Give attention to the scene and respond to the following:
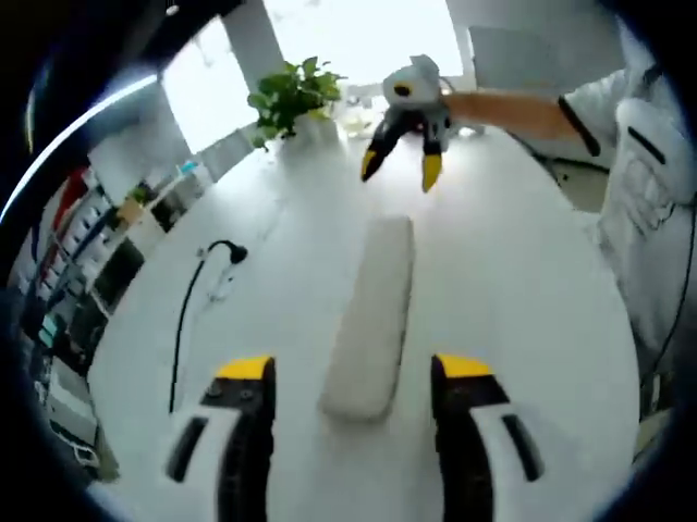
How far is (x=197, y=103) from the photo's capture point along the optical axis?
7.078 ft

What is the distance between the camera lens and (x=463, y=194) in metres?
0.342

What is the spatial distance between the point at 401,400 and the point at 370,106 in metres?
1.500

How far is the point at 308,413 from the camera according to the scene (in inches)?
6.90

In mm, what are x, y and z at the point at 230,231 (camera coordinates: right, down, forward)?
(-290, -65, 473)

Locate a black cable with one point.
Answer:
(182,314)

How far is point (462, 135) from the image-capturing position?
1.774ft

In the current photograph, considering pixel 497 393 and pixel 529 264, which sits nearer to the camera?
pixel 497 393

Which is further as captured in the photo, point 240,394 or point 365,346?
point 365,346

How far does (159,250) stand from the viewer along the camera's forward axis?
584 mm

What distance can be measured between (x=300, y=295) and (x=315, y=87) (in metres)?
0.794

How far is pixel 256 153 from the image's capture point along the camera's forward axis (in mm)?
1047

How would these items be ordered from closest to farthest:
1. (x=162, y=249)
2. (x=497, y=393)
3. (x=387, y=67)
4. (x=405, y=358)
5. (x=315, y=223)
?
(x=497, y=393) < (x=405, y=358) < (x=315, y=223) < (x=162, y=249) < (x=387, y=67)

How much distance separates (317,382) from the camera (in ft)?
0.649

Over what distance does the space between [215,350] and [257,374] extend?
0.235 m

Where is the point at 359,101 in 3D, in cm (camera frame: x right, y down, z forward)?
(3.2, -106.7, 128.1)

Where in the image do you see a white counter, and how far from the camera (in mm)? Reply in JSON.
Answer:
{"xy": [523, 294], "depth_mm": 197}

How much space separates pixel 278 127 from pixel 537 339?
922 millimetres

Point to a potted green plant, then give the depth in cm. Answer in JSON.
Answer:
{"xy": [291, 96], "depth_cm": 66.4}

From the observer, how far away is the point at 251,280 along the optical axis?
0.329 meters
